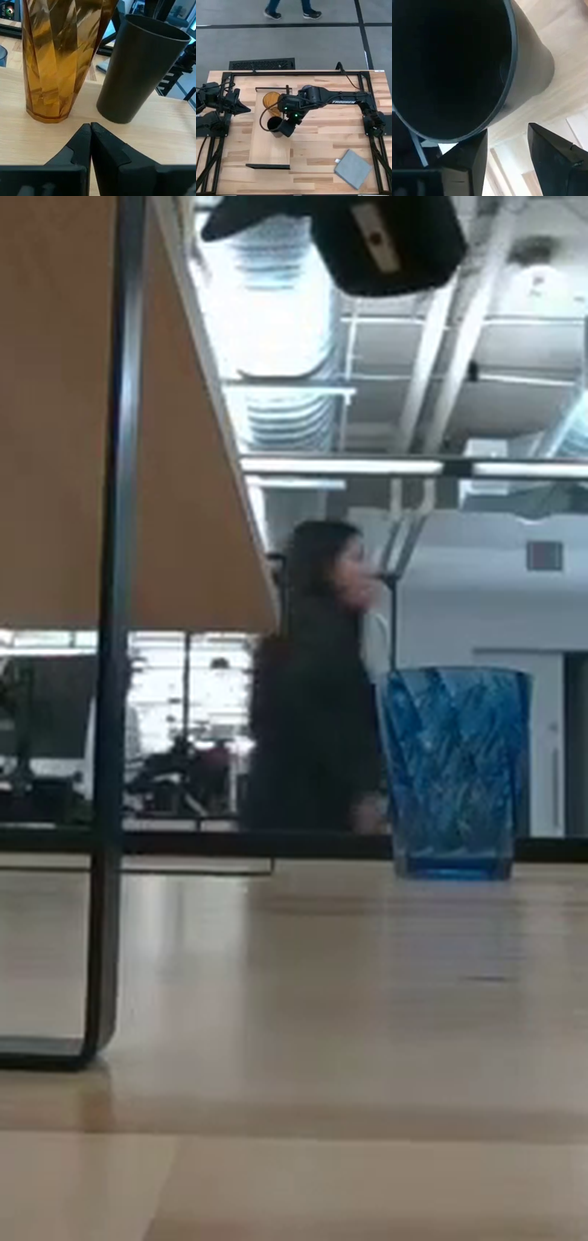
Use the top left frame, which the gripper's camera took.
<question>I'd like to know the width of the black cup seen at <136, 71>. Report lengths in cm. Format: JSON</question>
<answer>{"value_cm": 6.7}</answer>
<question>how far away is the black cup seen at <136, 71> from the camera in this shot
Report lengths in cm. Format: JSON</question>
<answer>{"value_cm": 19.5}</answer>
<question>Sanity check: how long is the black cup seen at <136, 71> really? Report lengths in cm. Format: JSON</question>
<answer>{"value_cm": 14.5}</answer>
